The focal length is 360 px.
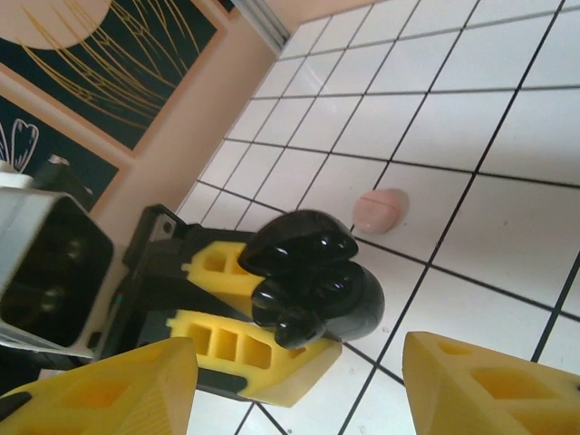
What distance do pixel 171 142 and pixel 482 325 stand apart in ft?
2.13

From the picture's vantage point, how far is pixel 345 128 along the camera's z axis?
1.615 ft

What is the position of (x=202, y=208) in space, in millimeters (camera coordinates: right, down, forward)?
(-155, -22, 636)

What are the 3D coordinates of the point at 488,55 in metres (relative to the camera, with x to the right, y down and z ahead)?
(0.222, -0.185, 0.395)

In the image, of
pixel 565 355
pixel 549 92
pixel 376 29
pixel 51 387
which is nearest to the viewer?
pixel 51 387

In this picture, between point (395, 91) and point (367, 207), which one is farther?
point (395, 91)

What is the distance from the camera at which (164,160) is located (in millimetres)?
730

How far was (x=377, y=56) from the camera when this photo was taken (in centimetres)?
52.7

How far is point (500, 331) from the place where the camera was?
0.863ft

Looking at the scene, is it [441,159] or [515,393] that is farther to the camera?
[441,159]

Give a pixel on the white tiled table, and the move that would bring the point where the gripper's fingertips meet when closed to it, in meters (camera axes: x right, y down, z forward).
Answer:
(507,226), offset (0.180, -0.030, 0.203)

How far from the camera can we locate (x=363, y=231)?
0.38 metres

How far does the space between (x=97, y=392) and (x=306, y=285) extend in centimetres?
7.0

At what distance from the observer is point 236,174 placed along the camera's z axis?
2.029 feet

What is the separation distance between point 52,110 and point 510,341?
2.347 feet

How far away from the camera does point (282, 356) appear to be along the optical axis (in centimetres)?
12.7

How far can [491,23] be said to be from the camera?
0.42 m

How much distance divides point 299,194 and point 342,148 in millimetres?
84
